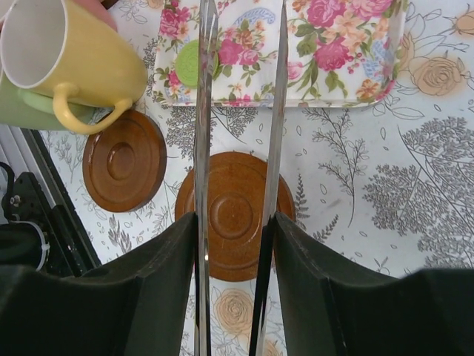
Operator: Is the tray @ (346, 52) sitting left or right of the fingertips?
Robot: right
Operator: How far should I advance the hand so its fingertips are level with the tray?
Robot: 139 millimeters
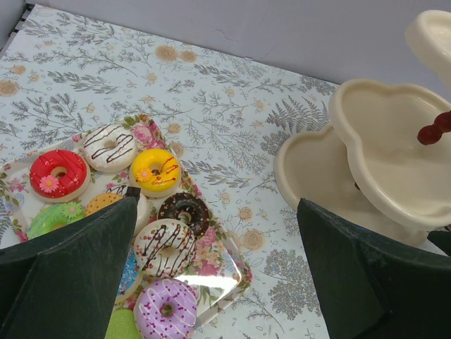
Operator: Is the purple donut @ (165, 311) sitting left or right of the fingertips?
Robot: left
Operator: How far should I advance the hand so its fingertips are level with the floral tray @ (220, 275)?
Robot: 44 millimeters
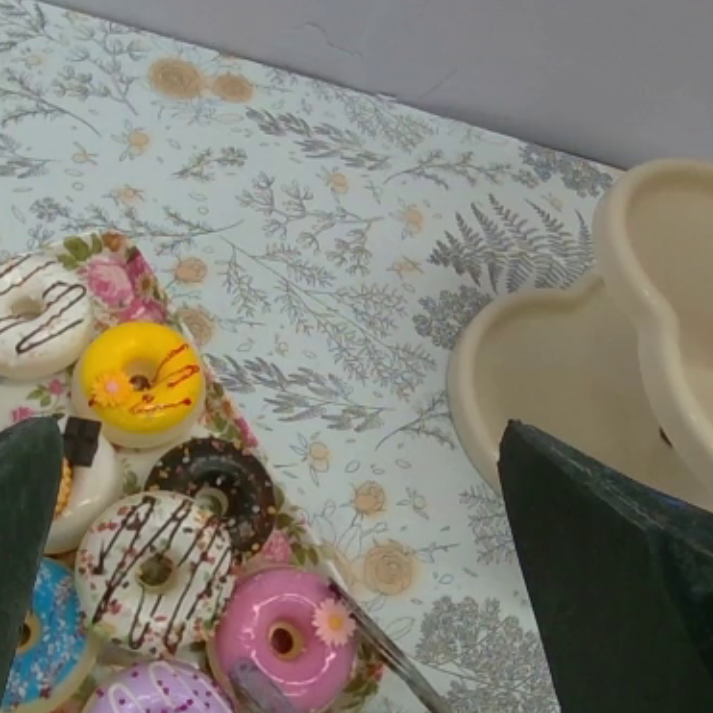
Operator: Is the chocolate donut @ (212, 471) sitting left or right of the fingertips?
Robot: left
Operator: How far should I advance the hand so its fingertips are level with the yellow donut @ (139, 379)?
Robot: 166 millimeters
